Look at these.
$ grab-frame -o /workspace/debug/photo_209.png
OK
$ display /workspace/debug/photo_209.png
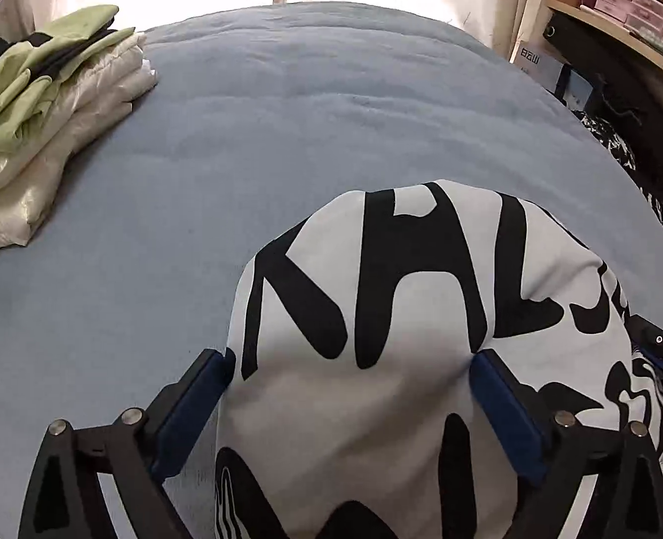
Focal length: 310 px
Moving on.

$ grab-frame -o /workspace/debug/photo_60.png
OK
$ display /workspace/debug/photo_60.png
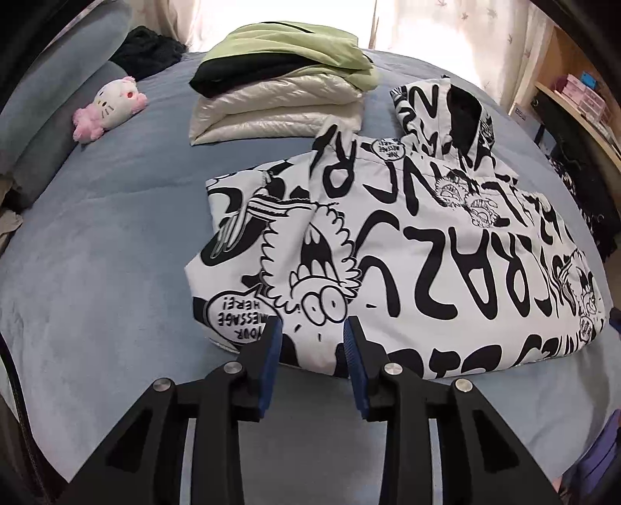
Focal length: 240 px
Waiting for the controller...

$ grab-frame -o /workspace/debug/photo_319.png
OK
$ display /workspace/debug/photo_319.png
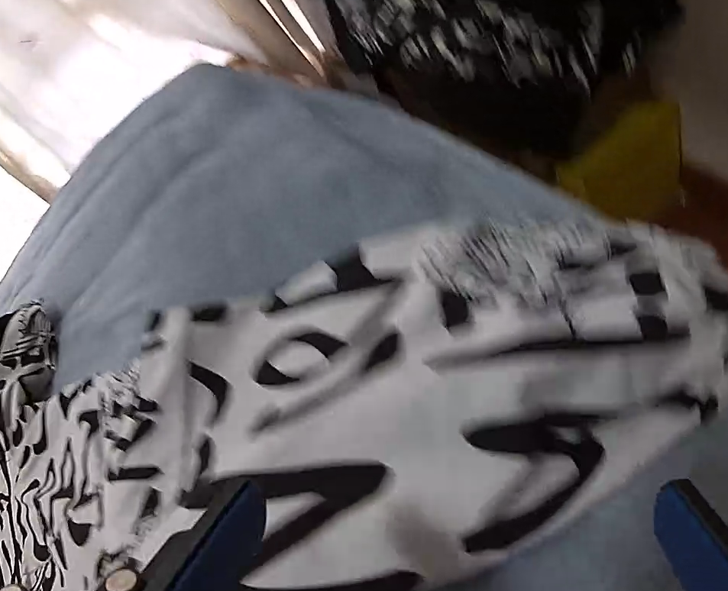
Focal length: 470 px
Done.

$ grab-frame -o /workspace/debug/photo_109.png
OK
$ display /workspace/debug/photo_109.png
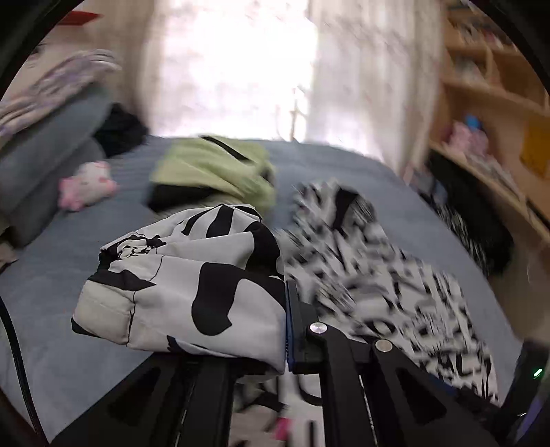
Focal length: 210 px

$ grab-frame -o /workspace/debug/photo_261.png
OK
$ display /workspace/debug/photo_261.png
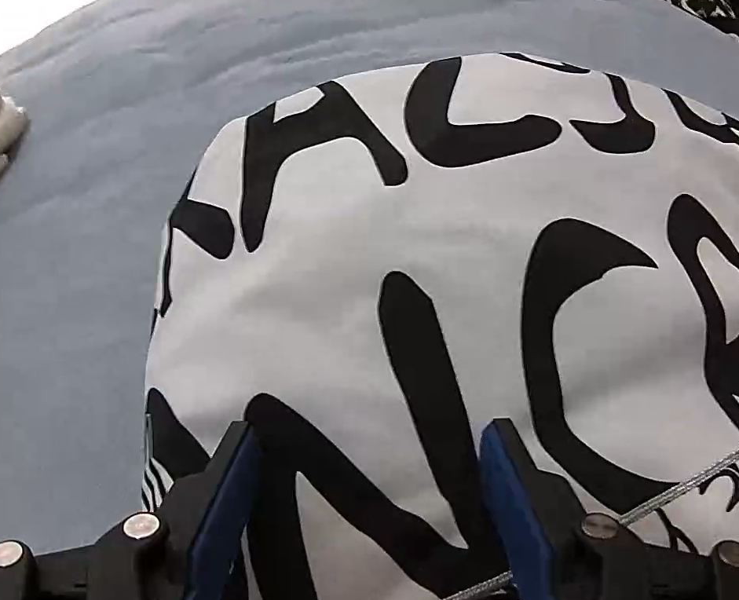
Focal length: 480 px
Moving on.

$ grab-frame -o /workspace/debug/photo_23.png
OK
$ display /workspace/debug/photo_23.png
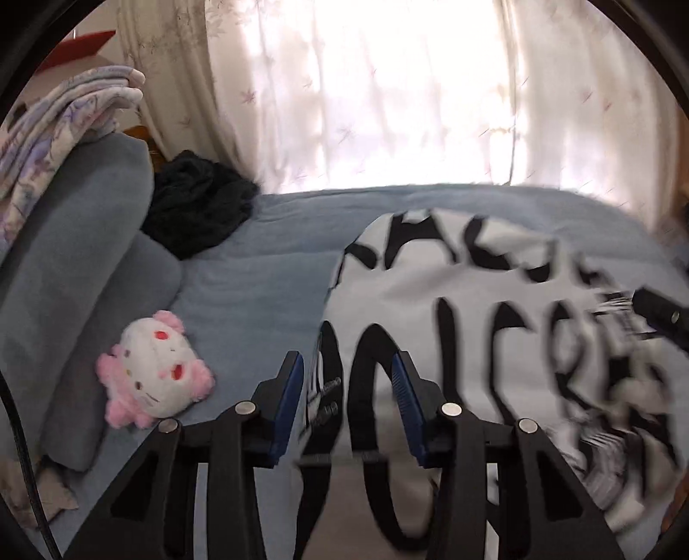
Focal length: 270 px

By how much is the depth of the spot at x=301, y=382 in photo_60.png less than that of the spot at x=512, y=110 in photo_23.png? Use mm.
382mm
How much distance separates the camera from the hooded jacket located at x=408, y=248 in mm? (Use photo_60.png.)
224mm
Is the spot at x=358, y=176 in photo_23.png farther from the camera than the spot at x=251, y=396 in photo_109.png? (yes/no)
Yes
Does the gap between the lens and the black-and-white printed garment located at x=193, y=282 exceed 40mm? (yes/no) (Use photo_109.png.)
Yes
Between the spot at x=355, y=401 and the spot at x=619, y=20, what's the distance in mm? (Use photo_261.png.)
433mm
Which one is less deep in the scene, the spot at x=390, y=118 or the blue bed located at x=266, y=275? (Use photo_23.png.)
The blue bed located at x=266, y=275
